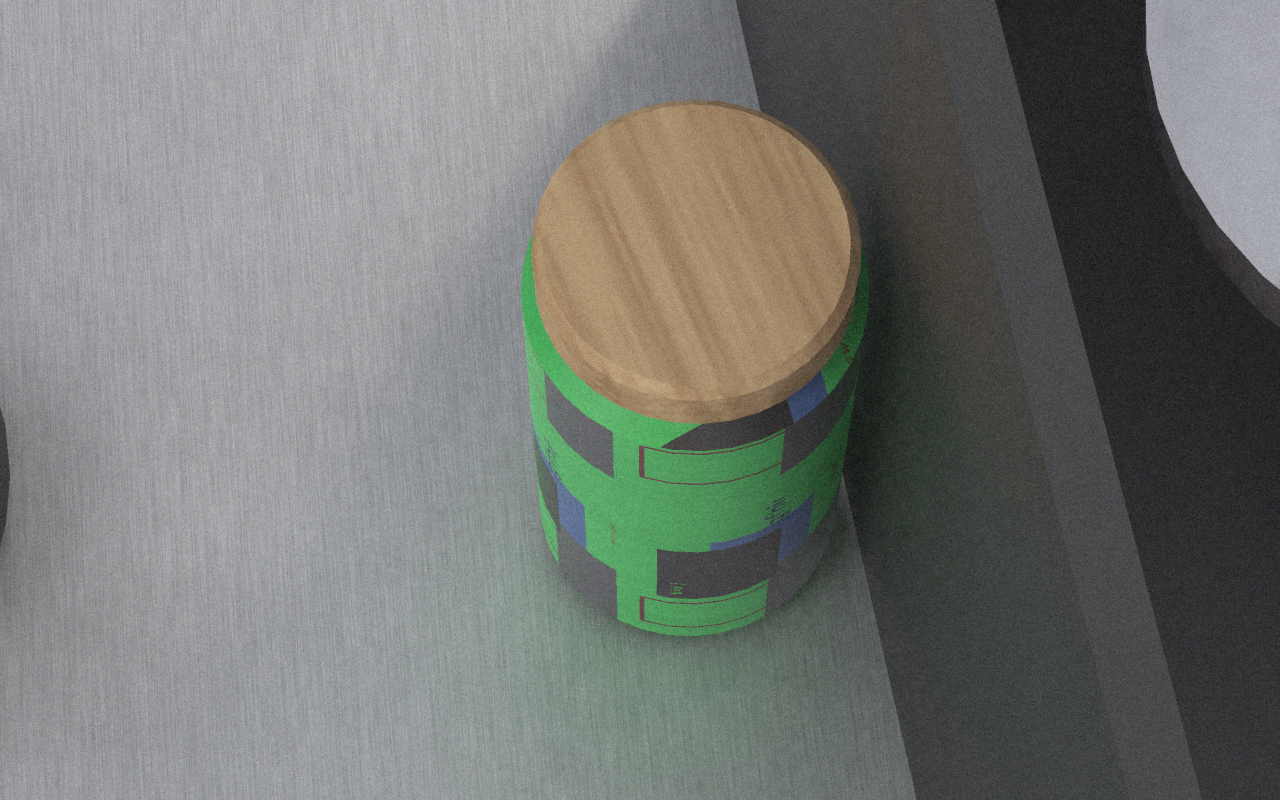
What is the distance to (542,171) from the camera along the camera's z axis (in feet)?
2.405

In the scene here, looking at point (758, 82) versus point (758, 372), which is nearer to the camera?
point (758, 372)

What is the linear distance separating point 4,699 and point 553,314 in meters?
0.182

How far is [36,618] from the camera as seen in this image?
27.36 inches

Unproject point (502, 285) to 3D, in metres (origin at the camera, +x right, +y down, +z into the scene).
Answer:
(-0.030, -0.025, 0.723)

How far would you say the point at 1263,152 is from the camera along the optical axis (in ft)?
2.203

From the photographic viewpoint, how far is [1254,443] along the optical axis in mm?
706

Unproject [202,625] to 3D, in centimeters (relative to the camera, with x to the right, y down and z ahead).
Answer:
(-9.2, 4.8, 69.4)

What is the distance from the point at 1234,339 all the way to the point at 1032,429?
24.8 cm

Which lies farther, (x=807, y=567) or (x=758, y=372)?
(x=807, y=567)

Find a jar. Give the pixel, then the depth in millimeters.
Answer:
[692, 362], 569 millimeters

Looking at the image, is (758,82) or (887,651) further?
(758,82)

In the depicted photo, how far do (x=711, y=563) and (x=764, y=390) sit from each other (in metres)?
0.081

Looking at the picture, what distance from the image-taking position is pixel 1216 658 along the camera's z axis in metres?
0.688

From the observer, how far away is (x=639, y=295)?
57.4 cm

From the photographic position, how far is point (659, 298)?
0.574m

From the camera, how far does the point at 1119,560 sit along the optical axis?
0.468 metres
